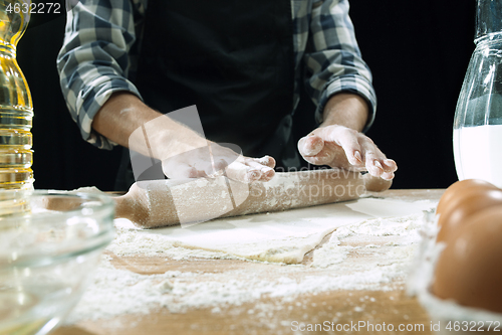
I'm wondering how far the shirt cuff at 96,103 is from the wooden rolling pin at 237,195. A rough figure will do.
Straight line: 30 centimeters.

Compared to 5.9 centimeters, is the shirt cuff at 96,103 wider?
yes

depth of the wooden rolling pin
A rough figure will do.
Roughly 55 centimeters.

In this picture, how far from the camera is the shirt cuff at 96,103? A rough figure will do.
Somewhere near 69 centimeters.

